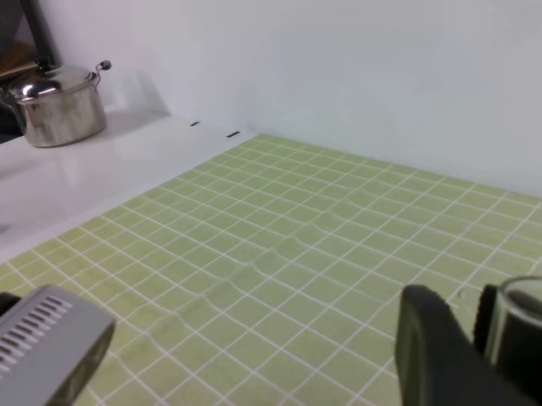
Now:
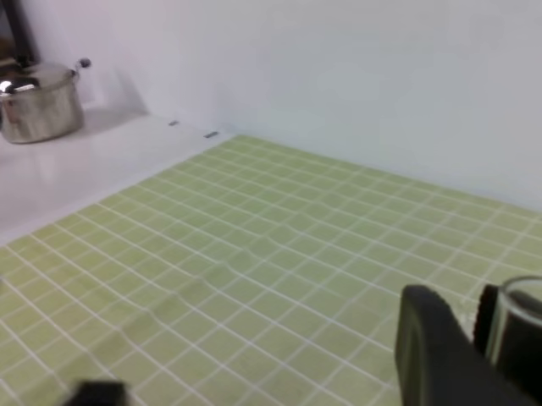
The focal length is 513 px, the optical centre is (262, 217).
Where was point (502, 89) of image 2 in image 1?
[537, 80]
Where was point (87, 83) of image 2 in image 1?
[108, 85]
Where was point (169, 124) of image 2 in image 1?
[191, 125]
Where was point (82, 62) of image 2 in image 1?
[103, 64]
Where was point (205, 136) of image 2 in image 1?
[227, 136]
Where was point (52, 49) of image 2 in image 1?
[73, 52]
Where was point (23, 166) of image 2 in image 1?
[47, 169]
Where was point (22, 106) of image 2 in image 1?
[45, 109]
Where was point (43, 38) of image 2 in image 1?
[64, 41]
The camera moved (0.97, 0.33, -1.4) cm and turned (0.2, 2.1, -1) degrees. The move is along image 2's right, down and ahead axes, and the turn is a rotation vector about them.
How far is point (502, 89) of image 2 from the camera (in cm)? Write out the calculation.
In image 1: (537, 80)
Lens distortion: small
Corrected for the turn = (537, 80) rotated by (-0.2, -2.1, 1) degrees = (515, 89)
Parallax in x = 515 - 502 = 13 px
Pixels from centre = 515 - 262 = 253 px
Depth = (focal length * move right - pixels from centre * move ahead) / parallax = (513 * 0.97 - 253 * (-1.4)) / 13 = (497.61 - (-354.2)) / 13 = 851.81 / 13 = 65.5 cm
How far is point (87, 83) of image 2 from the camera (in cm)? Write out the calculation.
In image 1: (108, 85)
Lens distortion: small
Corrected for the turn = (108, 85) rotated by (-0.2, -2.1, 1) degrees = (90, 83)
Parallax in x = 90 - 87 = 3 px, too small to triangulate
Depth: about 143.1 cm
